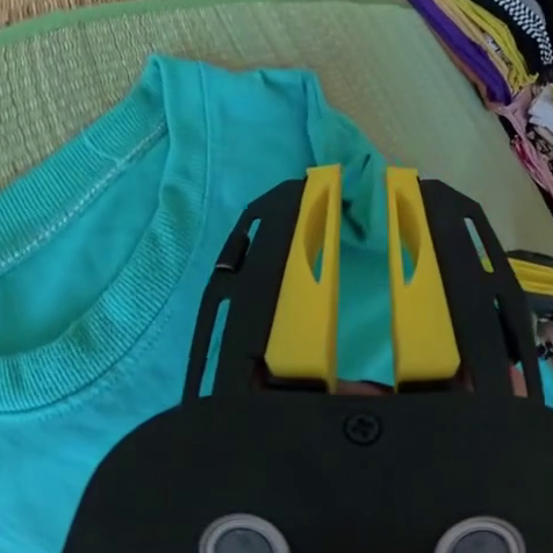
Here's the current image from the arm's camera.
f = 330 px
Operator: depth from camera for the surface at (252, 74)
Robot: About 0.28 metres.
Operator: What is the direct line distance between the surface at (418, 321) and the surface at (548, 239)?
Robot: About 0.93 metres.
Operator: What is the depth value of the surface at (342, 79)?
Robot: About 0.37 metres.
